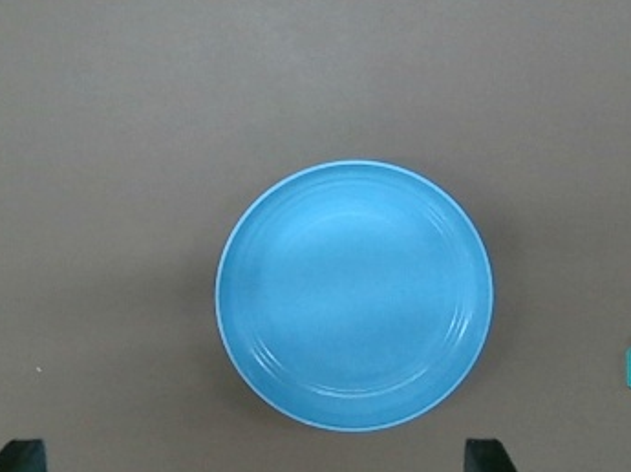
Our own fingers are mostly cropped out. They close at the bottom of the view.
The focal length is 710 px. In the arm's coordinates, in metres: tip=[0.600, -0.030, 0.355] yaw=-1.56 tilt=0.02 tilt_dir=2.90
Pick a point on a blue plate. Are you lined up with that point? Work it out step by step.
Blue plate: pixel (355, 293)
Where the gripper would land: (291, 218)
Offset right in the picture ≈ 0.046 m
Offset up in the picture ≈ -0.057 m
Picture right, in the arm's axes = (cos(yaw), sin(yaw)) = (cos(-1.56), sin(-1.56)) = (0.011, -1.000)
Picture up, in the arm's axes = (-sin(yaw), cos(yaw)) = (1.000, 0.011)
Move = offset right × picture right + offset up × picture up = 0.046 × (0.011, -1.000) + (-0.057) × (1.000, 0.011) = (-0.056, -0.047) m
New position = tip + move = (0.600, -0.030) + (-0.056, -0.047) = (0.544, -0.077) m
Length of the move = √((-0.056)² + (-0.047)²) = 0.073 m
Lined up (within 0.02 m)? 0.073 ≥ 0.02, so no
